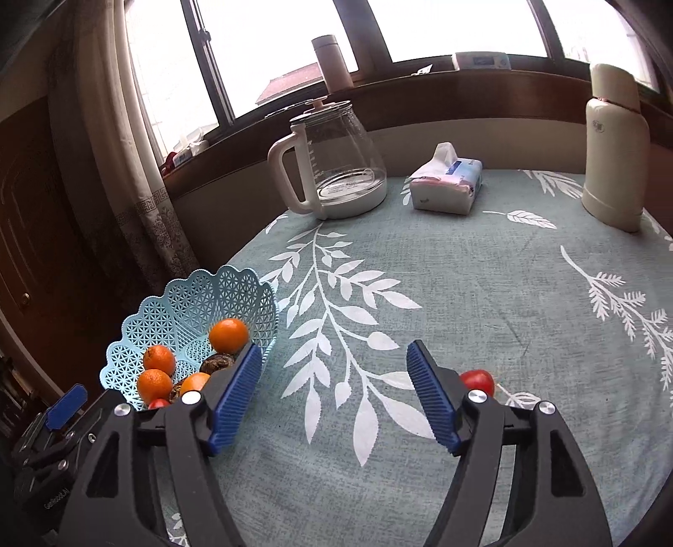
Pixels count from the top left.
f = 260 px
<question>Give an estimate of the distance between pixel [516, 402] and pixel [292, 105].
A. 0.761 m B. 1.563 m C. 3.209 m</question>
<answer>A</answer>
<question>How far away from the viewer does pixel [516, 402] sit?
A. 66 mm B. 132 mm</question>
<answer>B</answer>
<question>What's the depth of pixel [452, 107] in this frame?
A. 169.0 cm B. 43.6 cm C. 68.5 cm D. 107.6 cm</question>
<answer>B</answer>
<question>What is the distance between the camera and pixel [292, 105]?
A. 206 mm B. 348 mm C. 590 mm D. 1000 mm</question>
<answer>C</answer>
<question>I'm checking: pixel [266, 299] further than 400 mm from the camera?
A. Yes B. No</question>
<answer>B</answer>
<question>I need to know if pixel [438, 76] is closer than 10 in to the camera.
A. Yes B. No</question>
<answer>B</answer>
